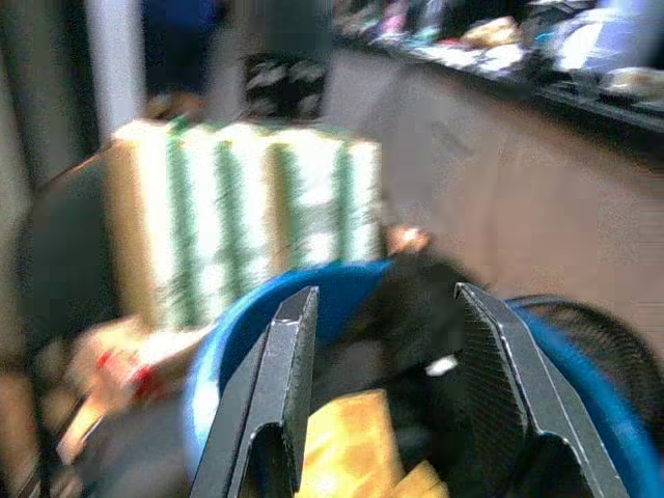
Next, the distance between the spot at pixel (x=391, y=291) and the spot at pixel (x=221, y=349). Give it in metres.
The estimated distance from the spot at pixel (x=221, y=349) to the spot at pixel (x=391, y=291) is 0.160 metres.
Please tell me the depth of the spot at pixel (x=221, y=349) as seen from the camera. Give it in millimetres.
In this image, the depth of the spot at pixel (x=221, y=349) is roughly 279 millimetres.
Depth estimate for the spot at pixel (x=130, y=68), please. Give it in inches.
Relative to the camera, the spot at pixel (x=130, y=68) sits at a depth of 36.6 inches.
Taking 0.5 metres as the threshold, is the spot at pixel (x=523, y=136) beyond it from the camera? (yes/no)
yes
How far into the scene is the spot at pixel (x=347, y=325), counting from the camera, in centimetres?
Measured from the camera, the spot at pixel (x=347, y=325) is 40.2 centimetres away.
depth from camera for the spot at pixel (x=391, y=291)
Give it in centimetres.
The depth of the spot at pixel (x=391, y=291) is 37.4 centimetres.
